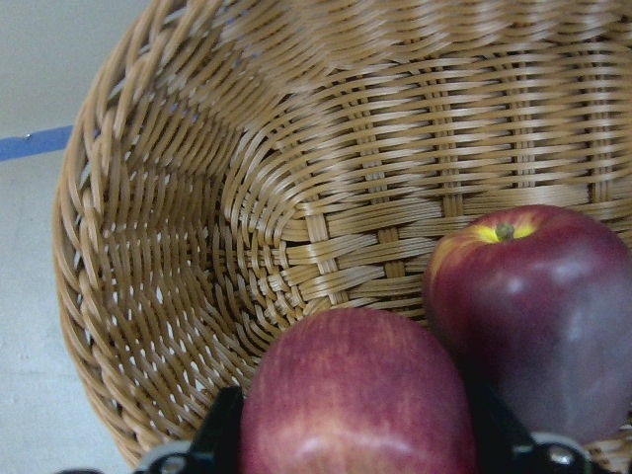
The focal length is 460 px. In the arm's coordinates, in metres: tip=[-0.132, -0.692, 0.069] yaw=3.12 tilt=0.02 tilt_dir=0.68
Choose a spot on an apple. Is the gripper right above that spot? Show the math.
Apple: at (356, 392)
Going straight down, the gripper lands at: (345, 341)
Offset right in the image ≈ 0.000 m
Offset up in the image ≈ 0.019 m, after correcting for the viewing angle (in raw pixels, the point is below the landing spot)
Image right, in the arm's axes = (cos(yaw), sin(yaw)) = (cos(3.12), sin(3.12)) = (-1.000, 0.022)
Image up, in the arm's axes = (-sin(yaw), cos(yaw)) = (-0.022, -1.000)
Move = offset right * image right + offset up * image up = 0.000 * (-1.000, 0.022) + 0.019 * (-0.022, -1.000) = (0.000, -0.019) m
Target = tip + move = (-0.132, -0.692) + (0.000, -0.019) = (-0.132, -0.711) m
Distance to move = sqrt(0.000^2 + (-0.019)^2) = 0.019 m
Lined up (within 0.02 m)? 0.019 < 0.02, so yes
